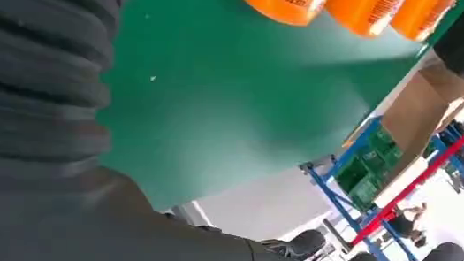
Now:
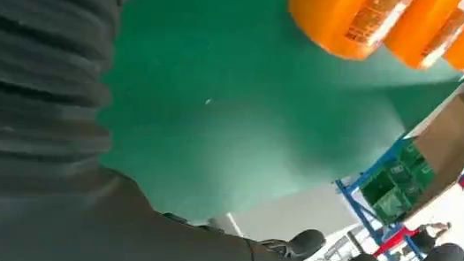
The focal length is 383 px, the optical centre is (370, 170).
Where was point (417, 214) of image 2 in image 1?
[386, 190]
